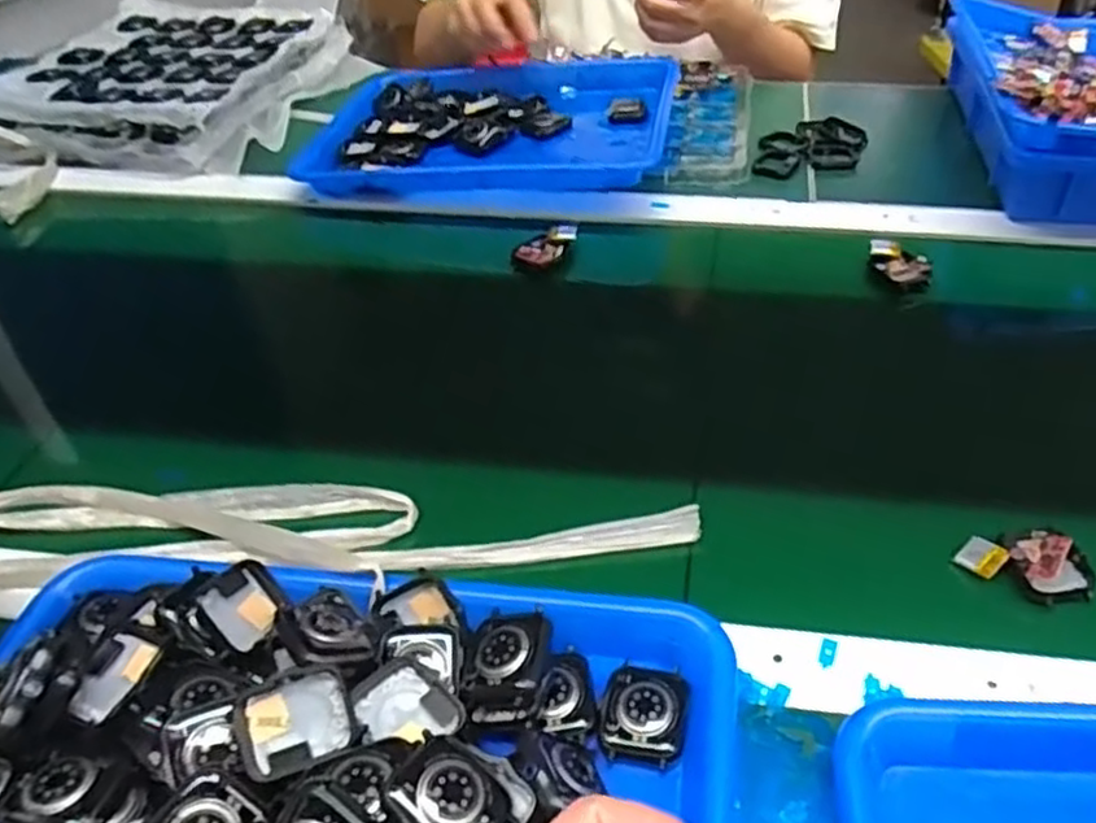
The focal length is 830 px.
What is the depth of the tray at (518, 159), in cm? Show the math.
Edges: (299, 149), (668, 139)
True size ≈ 35.6 cm
Size in pixels = √((668 - 299)² + (149 - 139)²) = 369 px
Distance = focal length · true size / size in pixels = 830 · 35.6 / 369 = 80.1 cm
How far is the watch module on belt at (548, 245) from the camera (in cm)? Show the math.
Edges: (512, 263), (578, 228)
True size ≈ 6.1 cm
Size in pixels = √((578 - 512)² + (263 - 228)²) = 75 px
Distance = focal length · true size / size in pixels = 830 · 6.1 / 75 = 67.5 cm
